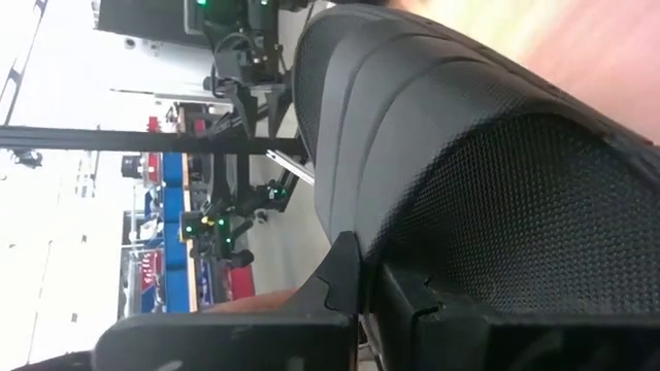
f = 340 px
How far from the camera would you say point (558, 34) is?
30.0 cm
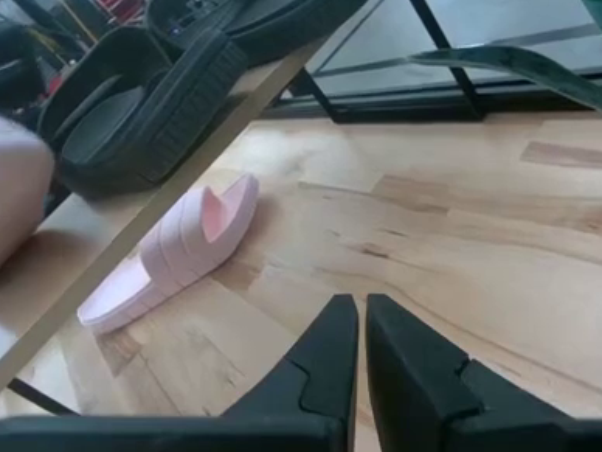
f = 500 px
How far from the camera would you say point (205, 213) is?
51.3 cm
